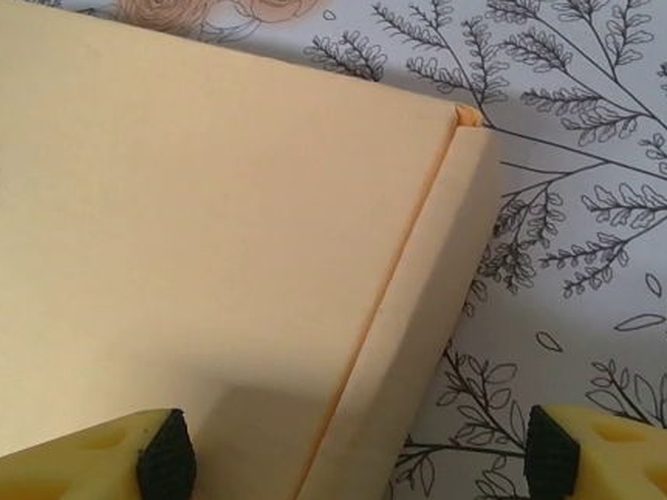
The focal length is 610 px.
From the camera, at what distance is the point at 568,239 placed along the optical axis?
128mm

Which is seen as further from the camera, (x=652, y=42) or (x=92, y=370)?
(x=652, y=42)

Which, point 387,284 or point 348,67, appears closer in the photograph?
point 387,284

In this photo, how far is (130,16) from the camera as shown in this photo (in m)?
0.192

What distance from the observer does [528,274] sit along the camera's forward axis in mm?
128

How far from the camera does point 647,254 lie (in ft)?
0.400

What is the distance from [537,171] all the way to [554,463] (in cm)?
7.0

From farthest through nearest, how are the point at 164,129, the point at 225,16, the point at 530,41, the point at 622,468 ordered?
the point at 225,16 > the point at 530,41 > the point at 164,129 > the point at 622,468

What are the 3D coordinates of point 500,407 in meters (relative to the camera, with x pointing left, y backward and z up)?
(-0.034, -0.123, -0.032)

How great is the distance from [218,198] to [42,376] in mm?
45

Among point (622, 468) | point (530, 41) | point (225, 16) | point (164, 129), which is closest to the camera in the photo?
point (622, 468)

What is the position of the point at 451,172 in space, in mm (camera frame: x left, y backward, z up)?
(-20, -101, 13)

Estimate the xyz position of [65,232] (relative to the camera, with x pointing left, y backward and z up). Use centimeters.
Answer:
(5.2, -12.0, 0.3)

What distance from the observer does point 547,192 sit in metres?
0.132

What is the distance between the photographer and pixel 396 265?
0.098 metres

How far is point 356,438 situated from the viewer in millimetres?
94

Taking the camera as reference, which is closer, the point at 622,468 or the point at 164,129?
the point at 622,468

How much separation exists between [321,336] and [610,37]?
0.102m

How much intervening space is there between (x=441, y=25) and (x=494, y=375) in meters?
0.090

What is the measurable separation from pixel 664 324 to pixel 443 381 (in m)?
0.045

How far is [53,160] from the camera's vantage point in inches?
4.99

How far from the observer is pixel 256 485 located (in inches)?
3.73

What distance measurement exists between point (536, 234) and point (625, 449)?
0.207 feet
